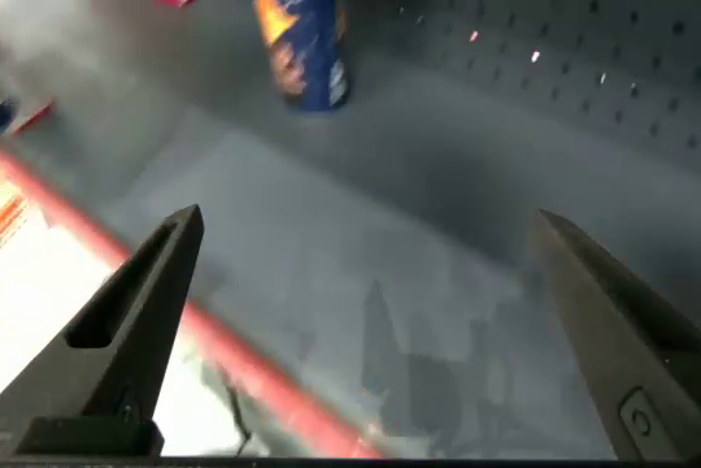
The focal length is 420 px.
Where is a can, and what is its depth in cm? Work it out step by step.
Pixel: (301, 24)
Edge pixels: (270, 56), (342, 52)
Size in pixels = sqrt((342 - 270)^2 + (56 - 52)^2) = 72 px
Physical size ≈ 5.7 cm
Distance from the camera = focal length * physical size / size in pixels = 420 * 5.7 / 72 = 33.2 cm
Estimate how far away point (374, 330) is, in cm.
30.3
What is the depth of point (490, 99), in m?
0.383
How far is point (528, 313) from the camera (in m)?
0.298
